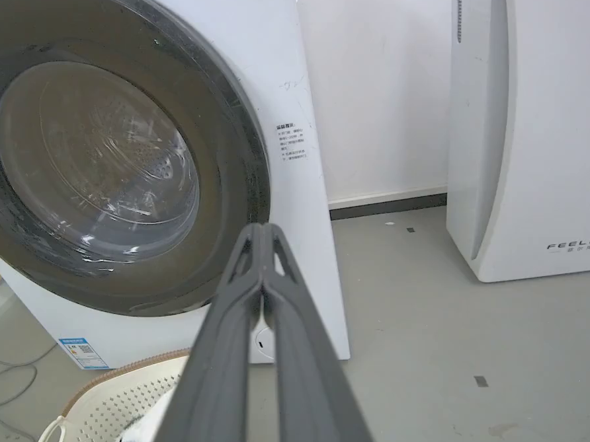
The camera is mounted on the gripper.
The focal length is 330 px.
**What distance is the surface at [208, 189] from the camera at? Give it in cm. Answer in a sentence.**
The depth is 41.0 centimeters.

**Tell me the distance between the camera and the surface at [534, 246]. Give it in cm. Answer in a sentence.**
It's 68.8 centimeters away.

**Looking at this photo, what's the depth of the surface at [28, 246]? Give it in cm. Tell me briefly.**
About 47.6 centimeters from the camera.

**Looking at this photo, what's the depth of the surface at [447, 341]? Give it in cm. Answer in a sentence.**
It's roughly 67.2 centimeters from the lens.

